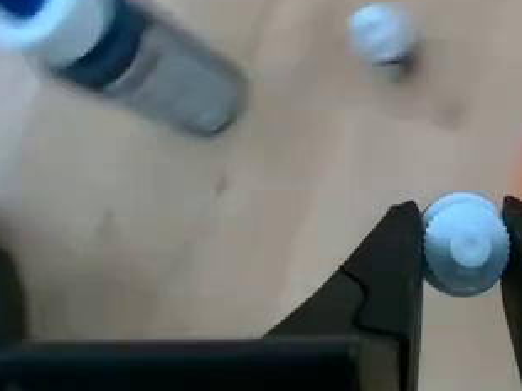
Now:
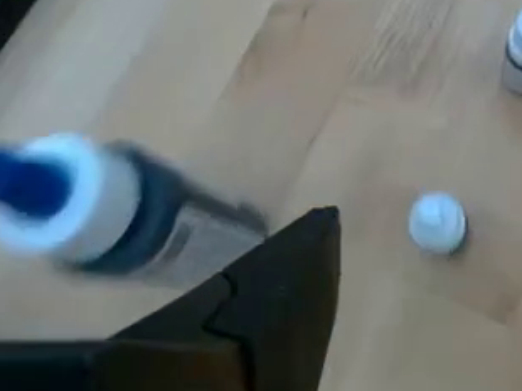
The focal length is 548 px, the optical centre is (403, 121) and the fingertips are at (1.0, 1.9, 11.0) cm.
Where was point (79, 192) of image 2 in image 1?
[54, 2]
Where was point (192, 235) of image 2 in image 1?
[162, 58]
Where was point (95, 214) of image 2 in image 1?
[65, 22]
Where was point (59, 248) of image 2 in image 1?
[37, 46]
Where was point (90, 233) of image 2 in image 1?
[62, 38]
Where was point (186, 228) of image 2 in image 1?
[154, 51]
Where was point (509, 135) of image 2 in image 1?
out of view
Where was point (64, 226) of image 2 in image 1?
[40, 28]
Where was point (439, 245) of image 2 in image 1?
[382, 54]
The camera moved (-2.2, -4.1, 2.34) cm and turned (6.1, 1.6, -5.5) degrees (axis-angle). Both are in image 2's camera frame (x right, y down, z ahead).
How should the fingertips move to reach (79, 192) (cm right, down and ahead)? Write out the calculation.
Same point in image 1: (54, 2)
Lens distortion: small
Corrected for the turn = (54, 2) rotated by (-6.1, -1.6, 5.5) degrees = (50, 27)
Parallax in y = 27 - 192 = -165 px
Pixels from centre = 27 - 121 = -94 px
Depth = (focal length * move down - pixels from centre * move ahead) / parallax = (548 * (-4.1) - (-94) * 2.34) / (-165) = (-2246.8 - (-219.96)) / (-165) = -2026.84 / (-165) = 12.3 cm
Right of the camera = (x - centre x) * depth / focal length = (79 - 403) * 12.3 / 548 = -7.3 cm
Down from the camera = (y - centre y) * depth / focal length = (192 - 121) * 12.3 / 548 = 1.6 cm
From the fingertips = (right, down, depth) - fingertips = (-7.3, 1.6, 12.3) - (1.0, 1.9, 11.0) = (-8.3, -0.3, 1.3) cm
Between the fingers? no
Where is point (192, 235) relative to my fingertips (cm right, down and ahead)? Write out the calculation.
Same point in image 1: (162, 58)
Lens distortion: small
Corrected for the turn = (162, 58) rotated by (-6.1, -1.6, 5.5) degrees = (150, 93)
Parallax in y = 93 - 235 = -142 px
Pixels from centre = 93 - 121 = -28 px
Depth = (focal length * move down - pixels from centre * move ahead) / parallax = (548 * (-4.1) - (-28) * 2.34) / (-142) = (-2246.8 - (-65.52)) / (-142) = -2181.28 / (-142) = 15.4 cm
Right of the camera = (x - centre x) * depth / focal length = (192 - 403) * 15.4 / 548 = -5.9 cm
Down from the camera = (y - centre y) * depth / focal length = (235 - 121) * 15.4 / 548 = 3.2 cm
From the fingertips = (right, down, depth) - fingertips = (-5.9, 3.2, 15.4) - (1.0, 1.9, 11.0) = (-6.9, 1.3, 4.4) cm
Between the fingers? no
